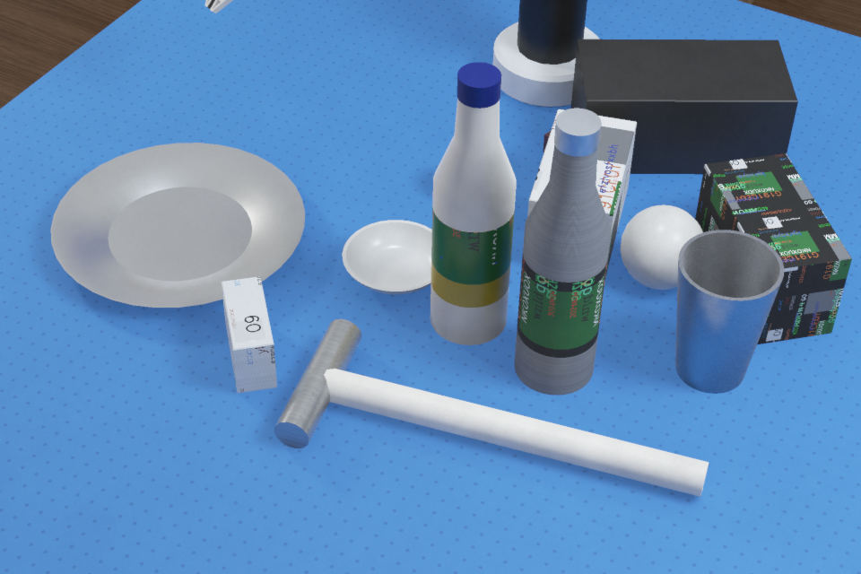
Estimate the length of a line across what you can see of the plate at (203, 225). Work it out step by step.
True size ≈ 20.5 cm
Edge pixels: (52, 225), (304, 225)
Size in the image = 304 − 52 = 252 px
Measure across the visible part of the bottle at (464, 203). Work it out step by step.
True size ≈ 5.9 cm
Edge pixels: (432, 202), (514, 205)
Size in the image = √((514 − 432)² + (205 − 202)²) = 82 px
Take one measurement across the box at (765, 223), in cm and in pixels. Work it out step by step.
True size ≈ 15.3 cm
Edge pixels: (734, 160), (821, 334)
Size in the image = √((821 − 734)² + (334 − 160)²) = 195 px
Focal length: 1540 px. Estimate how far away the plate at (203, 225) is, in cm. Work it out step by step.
Depth = focal length × true size ÷ size in the image = 1540 × 20.5 ÷ 252 = 125.3 cm
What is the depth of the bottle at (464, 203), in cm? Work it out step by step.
Depth = focal length × true size ÷ size in the image = 1540 × 5.9 ÷ 82 = 110.8 cm
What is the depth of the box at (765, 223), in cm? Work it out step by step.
Depth = focal length × true size ÷ size in the image = 1540 × 15.3 ÷ 195 = 120.8 cm
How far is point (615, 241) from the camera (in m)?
1.271
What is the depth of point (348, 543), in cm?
104.1
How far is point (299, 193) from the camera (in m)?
1.283
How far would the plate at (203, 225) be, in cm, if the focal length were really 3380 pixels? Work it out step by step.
Depth = focal length × true size ÷ size in the image = 3380 × 20.5 ÷ 252 = 275.0 cm
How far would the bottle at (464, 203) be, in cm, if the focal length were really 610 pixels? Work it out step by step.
Depth = focal length × true size ÷ size in the image = 610 × 5.9 ÷ 82 = 43.9 cm
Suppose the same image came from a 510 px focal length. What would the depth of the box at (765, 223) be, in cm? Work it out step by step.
Depth = focal length × true size ÷ size in the image = 510 × 15.3 ÷ 195 = 40.0 cm
